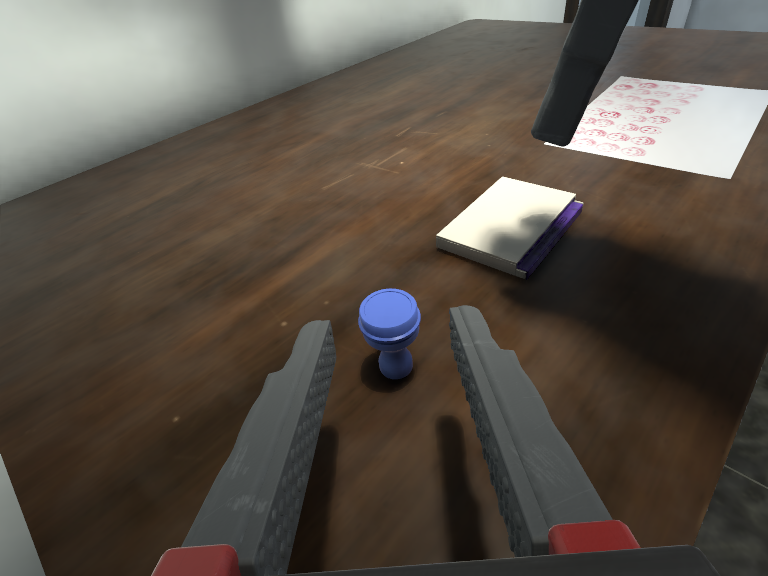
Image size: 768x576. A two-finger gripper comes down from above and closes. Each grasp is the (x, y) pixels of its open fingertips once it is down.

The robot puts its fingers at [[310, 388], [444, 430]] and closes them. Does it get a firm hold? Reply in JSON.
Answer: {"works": false, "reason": "misses"}

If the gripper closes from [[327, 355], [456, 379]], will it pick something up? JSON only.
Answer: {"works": true}

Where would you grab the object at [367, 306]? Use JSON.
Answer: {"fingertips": [[343, 359], [444, 344]]}

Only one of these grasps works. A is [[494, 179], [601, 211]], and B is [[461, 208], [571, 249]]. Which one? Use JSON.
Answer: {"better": "B", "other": "slips"}

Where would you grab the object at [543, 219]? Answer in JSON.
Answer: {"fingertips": [[458, 211], [574, 246]]}

